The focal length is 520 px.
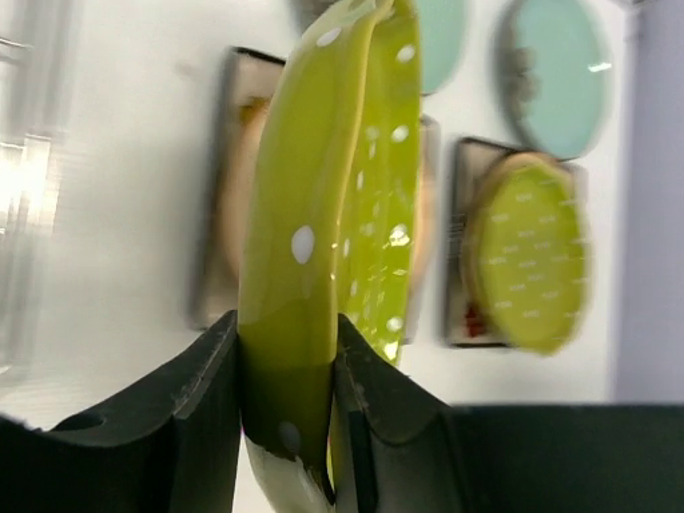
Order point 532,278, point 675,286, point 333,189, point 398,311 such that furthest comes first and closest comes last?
point 675,286, point 532,278, point 398,311, point 333,189

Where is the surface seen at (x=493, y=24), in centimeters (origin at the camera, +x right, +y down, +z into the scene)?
(16.1, -24.7, 56.6)

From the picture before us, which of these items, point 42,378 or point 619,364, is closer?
point 42,378

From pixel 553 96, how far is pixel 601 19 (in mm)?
168

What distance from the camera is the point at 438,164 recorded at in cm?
52.1

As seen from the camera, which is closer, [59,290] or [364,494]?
[364,494]

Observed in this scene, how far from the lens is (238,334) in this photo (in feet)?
0.403

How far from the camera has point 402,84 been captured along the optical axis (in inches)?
7.45

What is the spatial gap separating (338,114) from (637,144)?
0.785 meters

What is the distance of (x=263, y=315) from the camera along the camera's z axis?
4.45 inches

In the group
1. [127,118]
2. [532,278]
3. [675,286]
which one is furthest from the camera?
[675,286]

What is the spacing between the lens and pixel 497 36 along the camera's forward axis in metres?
0.570

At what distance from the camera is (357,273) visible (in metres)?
0.207

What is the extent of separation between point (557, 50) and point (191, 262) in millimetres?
500

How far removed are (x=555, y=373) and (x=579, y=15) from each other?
428 millimetres

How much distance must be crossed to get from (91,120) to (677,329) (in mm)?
753

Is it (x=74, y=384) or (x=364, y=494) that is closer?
(x=364, y=494)

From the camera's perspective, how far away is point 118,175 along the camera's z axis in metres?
0.346

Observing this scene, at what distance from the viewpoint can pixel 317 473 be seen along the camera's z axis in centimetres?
11.3

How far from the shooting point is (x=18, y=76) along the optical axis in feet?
1.017

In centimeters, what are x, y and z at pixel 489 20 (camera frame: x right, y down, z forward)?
(15.6, -25.0, 56.3)

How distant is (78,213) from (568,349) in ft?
1.890

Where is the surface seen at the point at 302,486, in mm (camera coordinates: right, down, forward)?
(-9, 52, 116)
